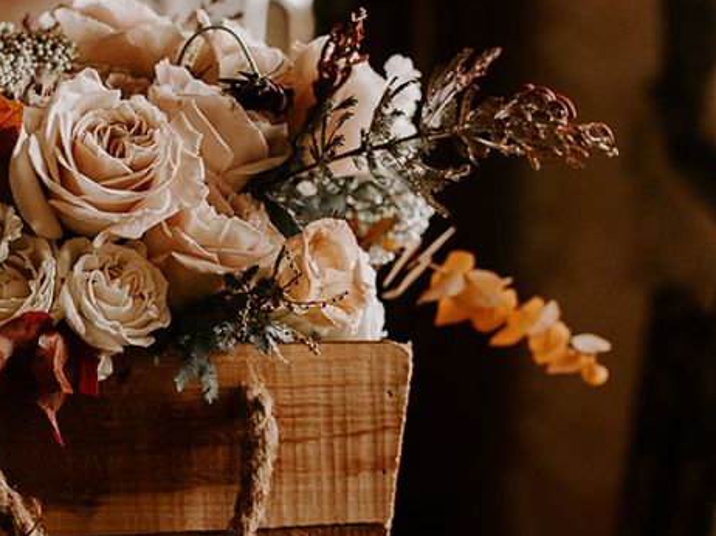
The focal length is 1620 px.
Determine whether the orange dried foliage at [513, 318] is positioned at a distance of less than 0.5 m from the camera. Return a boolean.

False

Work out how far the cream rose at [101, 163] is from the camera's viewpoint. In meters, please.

0.647 m.

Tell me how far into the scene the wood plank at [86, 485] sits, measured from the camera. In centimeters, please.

68.9 cm.

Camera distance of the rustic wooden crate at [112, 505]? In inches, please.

27.2 in.

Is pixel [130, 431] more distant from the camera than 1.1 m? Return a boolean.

False

